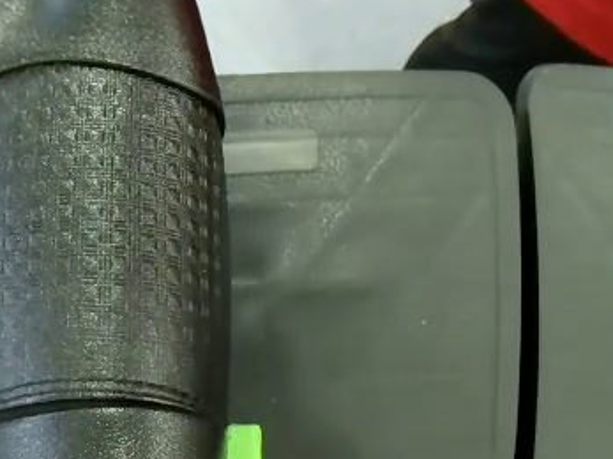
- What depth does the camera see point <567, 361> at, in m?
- 0.241 metres.
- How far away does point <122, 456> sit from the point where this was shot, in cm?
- 10.3 centimetres.
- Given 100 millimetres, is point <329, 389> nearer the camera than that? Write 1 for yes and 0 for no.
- 0
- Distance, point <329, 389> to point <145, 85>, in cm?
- 14.1 centimetres.
